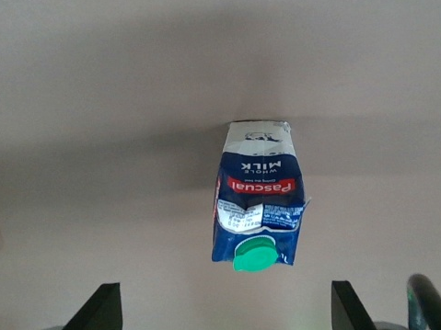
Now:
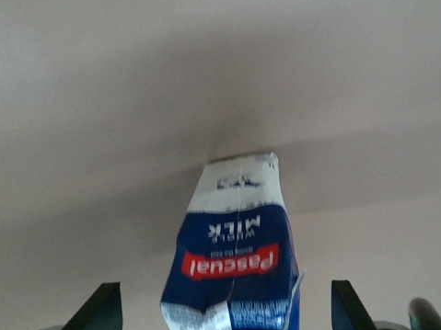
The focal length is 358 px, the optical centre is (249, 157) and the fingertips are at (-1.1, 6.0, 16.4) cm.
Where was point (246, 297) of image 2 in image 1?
[274, 203]
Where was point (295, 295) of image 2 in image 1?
[302, 214]
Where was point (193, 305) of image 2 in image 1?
[239, 204]
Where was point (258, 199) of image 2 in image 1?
[278, 150]
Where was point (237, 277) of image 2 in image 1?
[265, 194]
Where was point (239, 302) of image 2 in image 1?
[270, 206]
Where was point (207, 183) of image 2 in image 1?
[236, 135]
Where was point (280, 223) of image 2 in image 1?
[295, 167]
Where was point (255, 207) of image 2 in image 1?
[276, 154]
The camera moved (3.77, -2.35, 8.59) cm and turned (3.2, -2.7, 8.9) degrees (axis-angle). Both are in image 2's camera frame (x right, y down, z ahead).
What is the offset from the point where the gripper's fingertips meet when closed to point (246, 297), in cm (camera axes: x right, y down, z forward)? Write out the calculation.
Match in image 1: (274, 203)
Lens distortion: small
Without the rotation = (274, 203) rotated by (-3.2, 2.7, -8.9) degrees = (300, 218)
Parallax in y = 218 - 297 = -79 px
Pixels from centre = 218 - 157 = 61 px
Depth = (focal length * move down - pixels from centre * move ahead) / parallax = (358 * (-2.35) - 61 * 8.59) / (-79) = (-841.3 - 523.99) / (-79) = -1365.29 / (-79) = 17.3 cm
Right of the camera = (x - centre x) * depth / focal length = (246 - 249) * 17.3 / 358 = -0.1 cm
Down from the camera = (y - centre y) * depth / focal length = (297 - 157) * 17.3 / 358 = 6.8 cm
From the fingertips = (right, down, depth) - fingertips = (-0.1, 6.8, 17.3) - (-1.1, 6.0, 16.4) = (1.0, 0.8, 0.9) cm
Is that point where the fingertips would close? maybe
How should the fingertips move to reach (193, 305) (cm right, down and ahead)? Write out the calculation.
Match in image 1: (239, 204)
Lens distortion: small
Without the rotation = (239, 204) rotated by (-3.2, 2.7, -8.9) degrees = (265, 224)
Parallax in y = 224 - 305 = -81 px
Pixels from centre = 224 - 157 = 67 px
Depth = (focal length * move down - pixels from centre * move ahead) / parallax = (358 * (-2.35) - 67 * 8.59) / (-81) = (-841.3 - 575.53) / (-81) = -1416.83 / (-81) = 17.5 cm
Right of the camera = (x - centre x) * depth / focal length = (193 - 249) * 17.5 / 358 = -2.7 cm
Down from the camera = (y - centre y) * depth / focal length = (305 - 157) * 17.5 / 358 = 7.2 cm
From the fingertips = (right, down, depth) - fingertips = (-2.7, 7.2, 17.5) - (-1.1, 6.0, 16.4) = (-1.6, 1.2, 1.1) cm
Is that point where the fingertips would close? maybe
